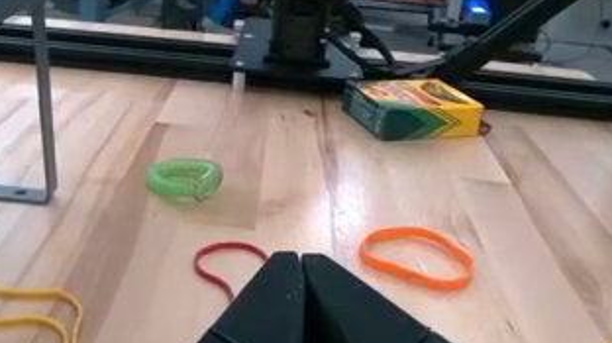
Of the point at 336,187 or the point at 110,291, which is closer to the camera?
the point at 110,291

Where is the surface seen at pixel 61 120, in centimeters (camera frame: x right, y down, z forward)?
(-19.6, -4.1, 49.4)

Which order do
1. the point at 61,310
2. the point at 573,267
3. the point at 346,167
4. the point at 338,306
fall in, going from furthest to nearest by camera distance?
the point at 346,167
the point at 573,267
the point at 61,310
the point at 338,306

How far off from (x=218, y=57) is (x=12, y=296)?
15.54 inches

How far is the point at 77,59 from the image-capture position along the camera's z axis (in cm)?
61.5

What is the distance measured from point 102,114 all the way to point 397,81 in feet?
0.862

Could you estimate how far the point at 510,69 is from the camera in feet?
2.281

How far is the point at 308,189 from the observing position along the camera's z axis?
438 mm

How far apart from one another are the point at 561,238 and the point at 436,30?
3.394 meters

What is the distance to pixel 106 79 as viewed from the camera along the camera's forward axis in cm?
59.2

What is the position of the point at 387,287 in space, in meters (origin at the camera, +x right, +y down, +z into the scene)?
(0.043, 0.062, 0.346)

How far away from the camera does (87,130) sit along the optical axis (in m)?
0.484

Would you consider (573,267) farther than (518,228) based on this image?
No

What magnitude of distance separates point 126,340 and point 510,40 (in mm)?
470

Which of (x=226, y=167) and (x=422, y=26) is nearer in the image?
(x=226, y=167)

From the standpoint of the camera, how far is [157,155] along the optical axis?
458 millimetres

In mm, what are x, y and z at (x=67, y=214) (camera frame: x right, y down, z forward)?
(-144, 26, 370)

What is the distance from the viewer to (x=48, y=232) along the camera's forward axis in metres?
0.350

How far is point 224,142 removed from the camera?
0.494 metres

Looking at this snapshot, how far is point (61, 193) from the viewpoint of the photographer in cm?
39.1

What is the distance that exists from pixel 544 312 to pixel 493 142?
239 millimetres

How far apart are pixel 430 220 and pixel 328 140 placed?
0.130 m

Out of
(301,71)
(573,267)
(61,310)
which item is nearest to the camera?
(61,310)
